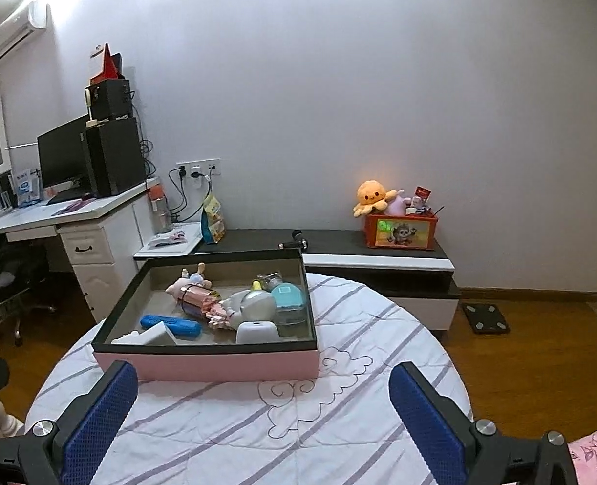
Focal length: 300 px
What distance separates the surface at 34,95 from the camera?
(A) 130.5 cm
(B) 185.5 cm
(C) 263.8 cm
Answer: A
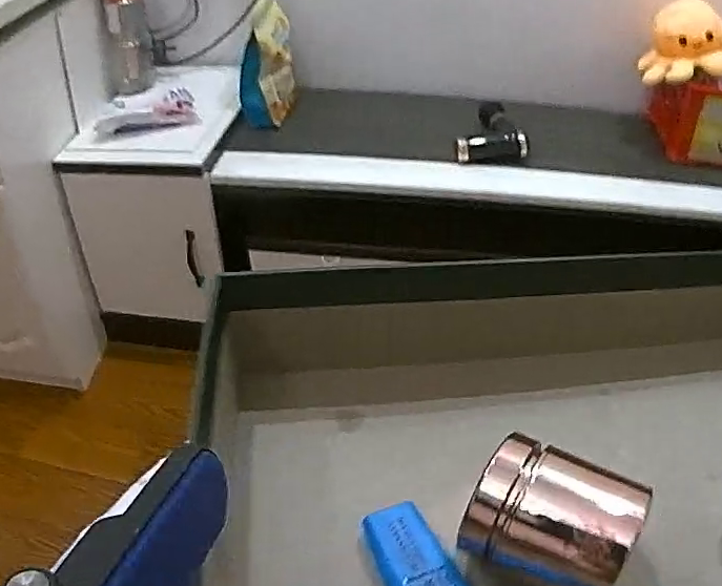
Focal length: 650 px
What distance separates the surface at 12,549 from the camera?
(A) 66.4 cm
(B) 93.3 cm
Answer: B
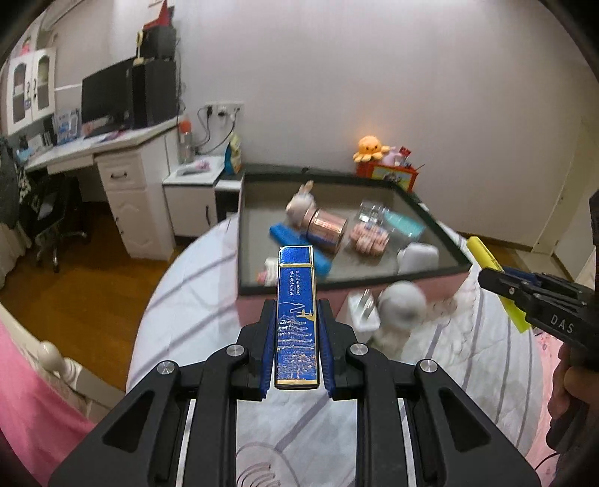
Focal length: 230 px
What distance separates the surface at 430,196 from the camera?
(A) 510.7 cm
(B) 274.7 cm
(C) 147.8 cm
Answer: C
